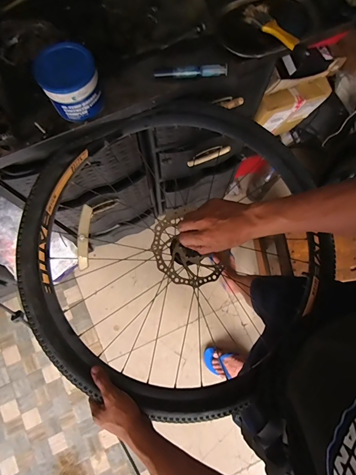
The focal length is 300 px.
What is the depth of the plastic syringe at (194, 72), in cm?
59.8
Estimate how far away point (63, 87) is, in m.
0.510
